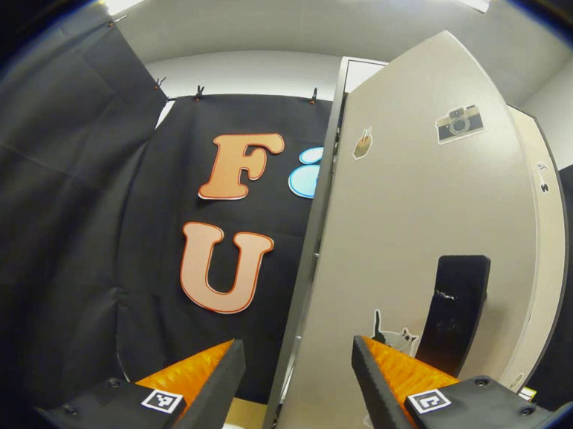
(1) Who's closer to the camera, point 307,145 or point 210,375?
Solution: point 210,375
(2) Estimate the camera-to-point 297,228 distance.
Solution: 74.7 cm
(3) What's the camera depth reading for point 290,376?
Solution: 26.7 cm
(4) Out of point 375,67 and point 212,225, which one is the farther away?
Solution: point 212,225
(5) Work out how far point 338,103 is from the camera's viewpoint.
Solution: 37.9 cm
